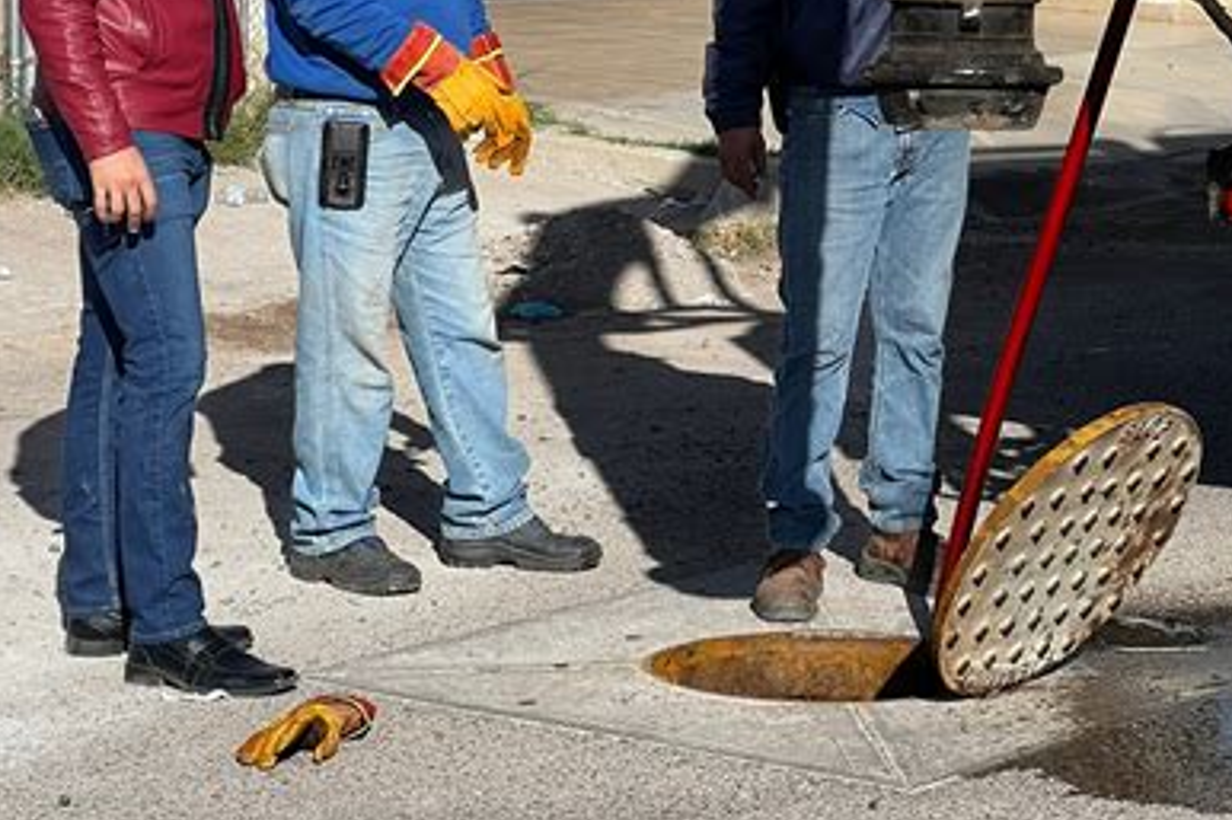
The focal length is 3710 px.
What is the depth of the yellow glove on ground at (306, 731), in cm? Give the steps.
Edge pixels: (249, 769), (366, 698)
Actual size ≈ 23.5 cm
Size in the image = √((366 − 249)² + (769 − 698)²) = 137 px
Distance from the camera = focal length × actual size / size in the image = 3710 × 23.5 / 137 = 636.4 cm
